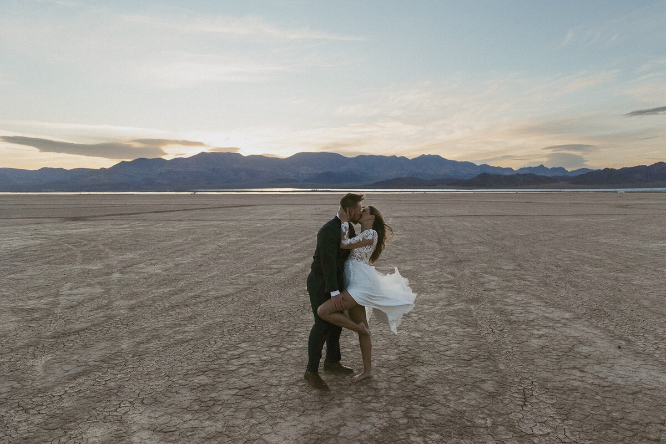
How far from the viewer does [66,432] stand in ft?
11.1

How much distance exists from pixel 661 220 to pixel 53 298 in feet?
83.3

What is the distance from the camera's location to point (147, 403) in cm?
385

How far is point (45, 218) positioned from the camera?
24.8m

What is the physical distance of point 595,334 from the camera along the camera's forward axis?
18.0ft

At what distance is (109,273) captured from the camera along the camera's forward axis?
940 cm

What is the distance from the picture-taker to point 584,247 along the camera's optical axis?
41.2 feet

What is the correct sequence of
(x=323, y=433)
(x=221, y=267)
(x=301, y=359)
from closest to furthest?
(x=323, y=433) < (x=301, y=359) < (x=221, y=267)

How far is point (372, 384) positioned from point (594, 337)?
3181 millimetres

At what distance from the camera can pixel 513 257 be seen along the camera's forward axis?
35.8ft

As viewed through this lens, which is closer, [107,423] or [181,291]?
[107,423]

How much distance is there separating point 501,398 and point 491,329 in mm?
1914

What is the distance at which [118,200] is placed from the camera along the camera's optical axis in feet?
182

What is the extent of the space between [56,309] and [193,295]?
6.81 feet

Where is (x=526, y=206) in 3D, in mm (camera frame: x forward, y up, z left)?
(36469, 1374, -16806)

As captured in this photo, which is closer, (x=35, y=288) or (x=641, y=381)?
(x=641, y=381)

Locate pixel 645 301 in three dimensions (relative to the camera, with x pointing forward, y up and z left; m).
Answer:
(6.95, -1.32, -5.17)

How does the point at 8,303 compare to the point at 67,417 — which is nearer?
the point at 67,417

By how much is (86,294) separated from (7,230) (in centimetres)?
1476

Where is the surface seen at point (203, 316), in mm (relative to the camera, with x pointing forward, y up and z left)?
(6348, -1423, 1960)

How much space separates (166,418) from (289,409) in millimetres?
1045

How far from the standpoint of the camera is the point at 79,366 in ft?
15.2

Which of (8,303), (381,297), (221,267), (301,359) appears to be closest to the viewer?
(381,297)
